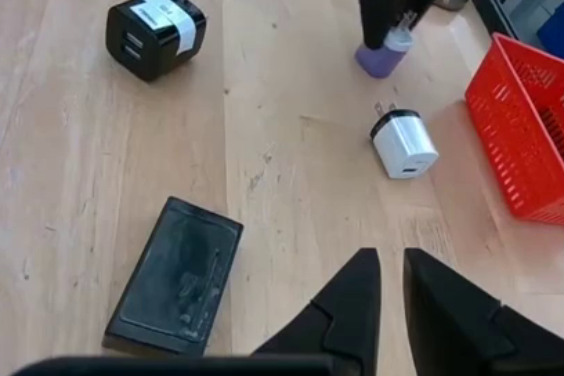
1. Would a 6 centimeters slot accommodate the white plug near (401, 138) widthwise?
Yep
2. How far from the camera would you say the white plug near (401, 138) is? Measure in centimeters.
Roughly 27.2 centimeters
